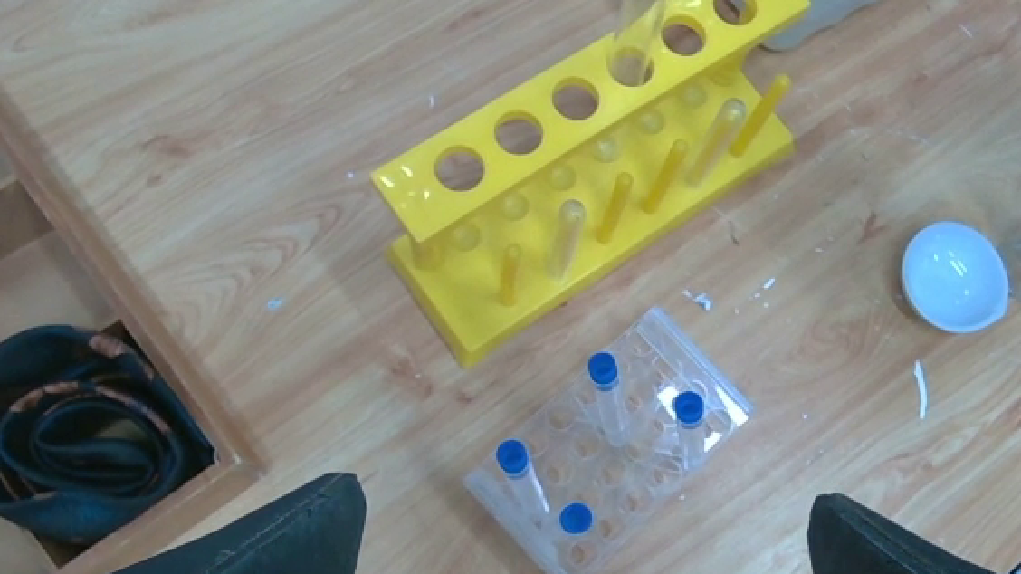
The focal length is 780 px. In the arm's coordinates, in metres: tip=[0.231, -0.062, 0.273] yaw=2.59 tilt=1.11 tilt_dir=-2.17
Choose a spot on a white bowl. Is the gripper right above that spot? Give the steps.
White bowl: pixel (953, 267)
Spot straight below the gripper: (536, 552)
Offset right in the image: about 0.233 m
Offset up in the image: about 0.166 m
Image right, in the arm's axes = (cos(yaw), sin(yaw)) = (cos(2.59), sin(2.59)) = (-0.852, 0.524)
Image up, in the arm's axes = (-sin(yaw), cos(yaw)) = (-0.524, -0.852)
Move = offset right * image right + offset up * image up = 0.233 * (-0.852, 0.524) + 0.166 * (-0.524, -0.852) = (-0.285, -0.019) m
New position = tip + move = (0.231, -0.062) + (-0.285, -0.019) = (-0.054, -0.081) m
Distance to move = sqrt((-0.285)^2 + (-0.019)^2) = 0.286 m
Lined up (within 0.02 m)? 0.286 >= 0.02, so no
